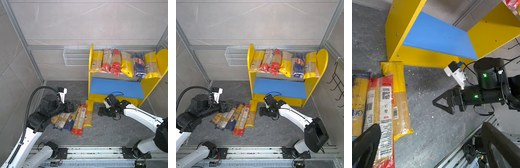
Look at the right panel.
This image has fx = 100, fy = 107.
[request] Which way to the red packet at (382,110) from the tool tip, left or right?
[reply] Hmm, left.
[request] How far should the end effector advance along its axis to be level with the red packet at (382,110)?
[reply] Roughly 7.1in ahead of the tips.
